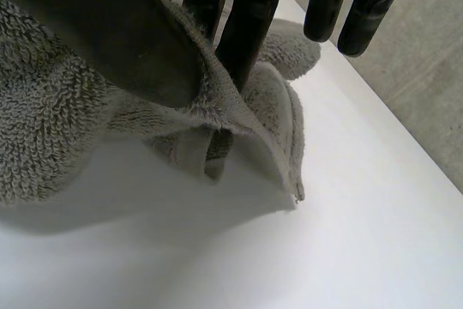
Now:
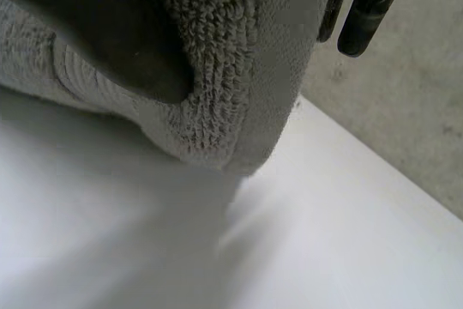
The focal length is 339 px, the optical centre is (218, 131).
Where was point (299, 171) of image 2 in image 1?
[443, 286]
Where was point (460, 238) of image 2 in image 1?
out of view
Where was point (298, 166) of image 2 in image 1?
[442, 278]
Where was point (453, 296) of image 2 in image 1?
out of view
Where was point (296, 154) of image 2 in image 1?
[440, 261]
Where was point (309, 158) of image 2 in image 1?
[455, 270]
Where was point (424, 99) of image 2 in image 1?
out of view
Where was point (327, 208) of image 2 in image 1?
out of view
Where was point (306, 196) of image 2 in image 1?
out of view
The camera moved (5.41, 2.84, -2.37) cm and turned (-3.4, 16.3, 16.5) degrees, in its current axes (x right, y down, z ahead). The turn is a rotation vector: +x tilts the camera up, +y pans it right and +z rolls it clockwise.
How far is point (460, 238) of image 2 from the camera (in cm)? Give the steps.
Match in image 1: out of view, so can't triangulate
Depth by eye ≈ 51.5 cm
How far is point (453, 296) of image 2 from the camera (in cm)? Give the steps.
Match in image 1: out of view, so can't triangulate
Depth by eye ≈ 39.7 cm
